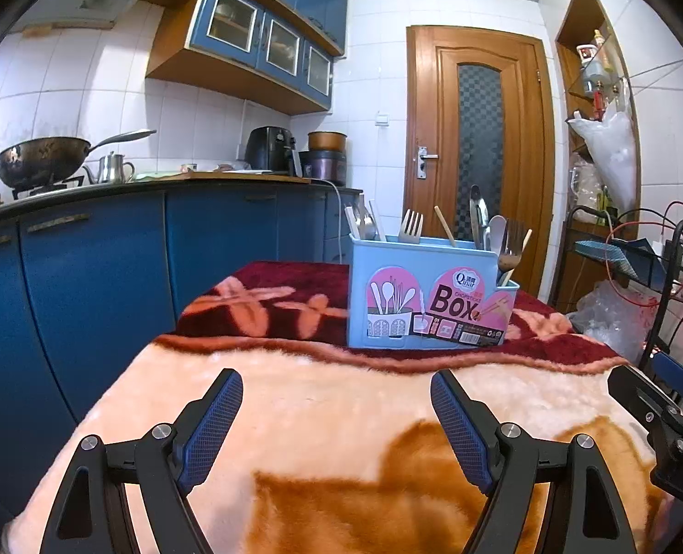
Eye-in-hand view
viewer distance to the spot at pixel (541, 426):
6 inches
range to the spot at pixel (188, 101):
39 inches
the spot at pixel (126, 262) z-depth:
20 inches
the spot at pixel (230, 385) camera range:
4 inches
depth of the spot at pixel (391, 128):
58 inches
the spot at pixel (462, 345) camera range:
11 inches
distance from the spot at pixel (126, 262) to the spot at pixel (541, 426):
29 inches
